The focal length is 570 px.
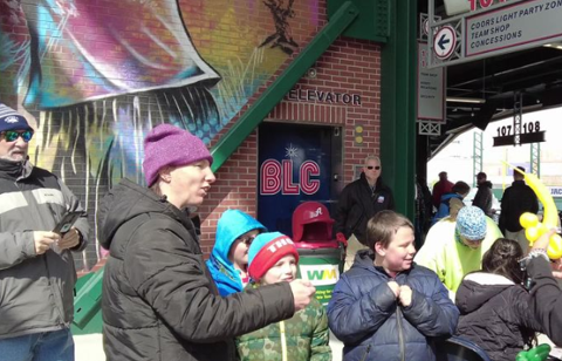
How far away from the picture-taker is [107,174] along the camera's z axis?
618 centimetres

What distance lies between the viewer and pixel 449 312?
2.67 metres

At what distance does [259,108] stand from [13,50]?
2.61 m

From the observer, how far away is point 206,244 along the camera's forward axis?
22.0 ft

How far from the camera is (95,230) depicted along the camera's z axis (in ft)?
19.6

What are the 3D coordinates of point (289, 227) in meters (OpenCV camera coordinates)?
(0.12, 0.61, 7.34)

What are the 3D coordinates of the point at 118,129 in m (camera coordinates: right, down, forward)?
(-1.73, -0.55, 6.23)

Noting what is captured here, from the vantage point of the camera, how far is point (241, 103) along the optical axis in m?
6.85

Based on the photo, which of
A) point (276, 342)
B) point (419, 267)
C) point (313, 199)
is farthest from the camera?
point (313, 199)

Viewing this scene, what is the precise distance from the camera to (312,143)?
753 cm

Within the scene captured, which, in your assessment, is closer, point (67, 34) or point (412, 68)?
point (67, 34)

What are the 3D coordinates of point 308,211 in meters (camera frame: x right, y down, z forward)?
(0.32, 0.36, 6.67)

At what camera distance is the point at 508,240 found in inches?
141

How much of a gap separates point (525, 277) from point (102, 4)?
16.6 feet

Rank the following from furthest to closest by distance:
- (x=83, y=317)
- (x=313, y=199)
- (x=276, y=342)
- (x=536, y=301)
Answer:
(x=313, y=199) → (x=83, y=317) → (x=276, y=342) → (x=536, y=301)

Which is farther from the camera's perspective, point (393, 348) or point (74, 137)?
point (74, 137)

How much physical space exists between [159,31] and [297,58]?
5.50 feet

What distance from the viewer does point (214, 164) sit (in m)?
6.51

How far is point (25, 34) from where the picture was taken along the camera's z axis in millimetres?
5871

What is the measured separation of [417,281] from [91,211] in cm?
427

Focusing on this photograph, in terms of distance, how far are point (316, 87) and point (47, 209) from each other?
478cm

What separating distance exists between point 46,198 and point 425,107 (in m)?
6.72
